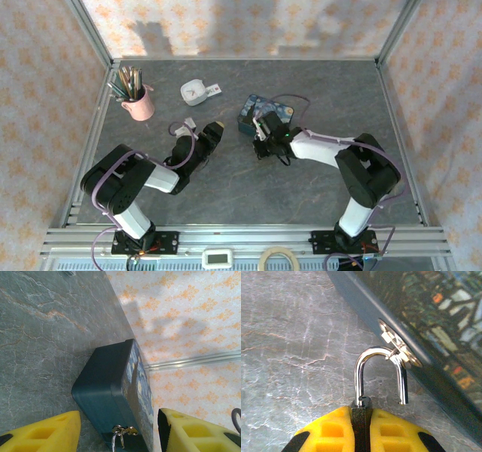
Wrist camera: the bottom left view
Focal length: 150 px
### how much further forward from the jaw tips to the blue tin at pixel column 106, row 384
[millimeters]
78 mm

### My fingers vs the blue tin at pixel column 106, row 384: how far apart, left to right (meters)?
left by 0.018 m

